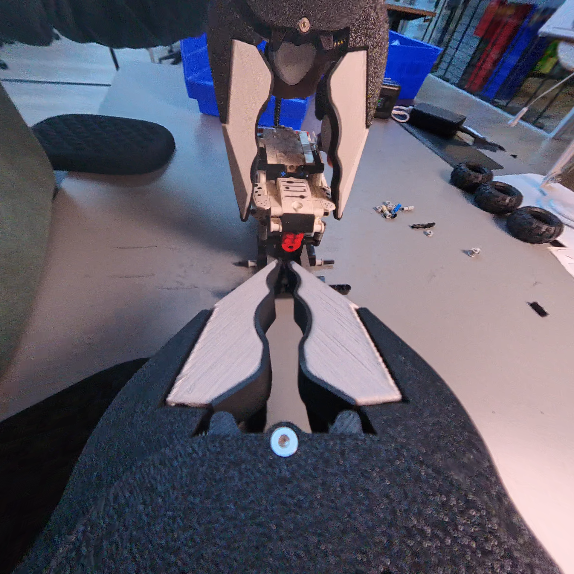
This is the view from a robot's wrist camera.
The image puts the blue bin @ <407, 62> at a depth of 57 centimetres.
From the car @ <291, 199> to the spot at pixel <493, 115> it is 453 centimetres.
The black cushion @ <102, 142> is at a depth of 31 centimetres.
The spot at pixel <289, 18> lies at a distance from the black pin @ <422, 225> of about 25 centimetres.
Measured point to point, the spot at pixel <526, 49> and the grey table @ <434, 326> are 526 centimetres apart.
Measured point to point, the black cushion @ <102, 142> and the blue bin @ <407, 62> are 68 centimetres apart.
